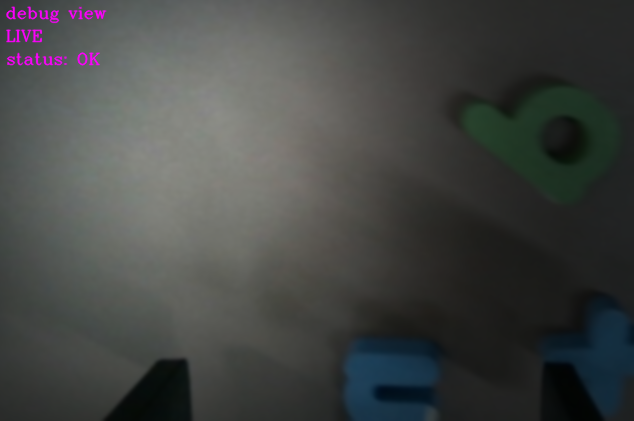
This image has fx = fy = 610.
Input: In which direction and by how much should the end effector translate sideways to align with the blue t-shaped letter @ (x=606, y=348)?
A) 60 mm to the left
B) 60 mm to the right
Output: B
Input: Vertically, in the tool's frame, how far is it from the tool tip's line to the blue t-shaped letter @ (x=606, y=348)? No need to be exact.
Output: 19 mm up
